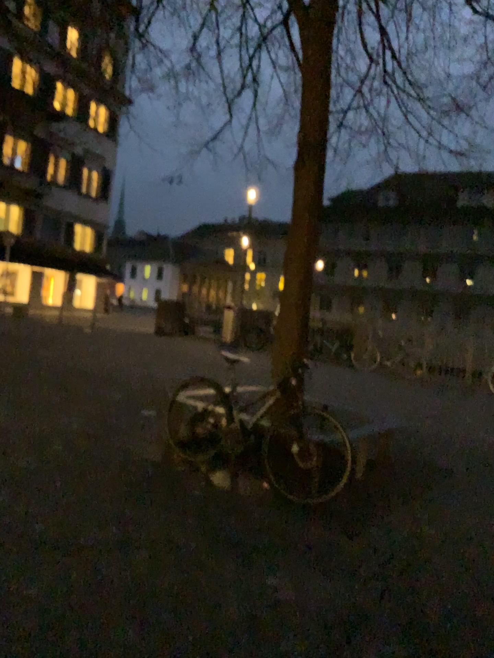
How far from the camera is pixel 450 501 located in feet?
14.3

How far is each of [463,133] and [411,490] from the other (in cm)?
287

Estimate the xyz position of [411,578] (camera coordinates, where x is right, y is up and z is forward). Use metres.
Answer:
(0.88, -1.36, 2.93)

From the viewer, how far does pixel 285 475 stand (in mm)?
4418

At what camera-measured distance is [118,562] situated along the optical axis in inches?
105

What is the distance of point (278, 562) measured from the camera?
2.89 meters

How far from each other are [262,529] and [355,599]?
31.9 inches

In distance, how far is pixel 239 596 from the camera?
8.20 feet

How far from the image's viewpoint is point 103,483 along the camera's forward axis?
367 cm

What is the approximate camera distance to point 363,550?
3213 mm

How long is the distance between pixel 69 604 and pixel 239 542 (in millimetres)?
1064

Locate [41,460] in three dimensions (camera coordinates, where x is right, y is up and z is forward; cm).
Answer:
(-146, -98, 394)

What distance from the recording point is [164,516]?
3.28 meters

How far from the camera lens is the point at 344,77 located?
151 inches

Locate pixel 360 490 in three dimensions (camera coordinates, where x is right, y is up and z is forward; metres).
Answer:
(0.89, -1.32, 4.33)
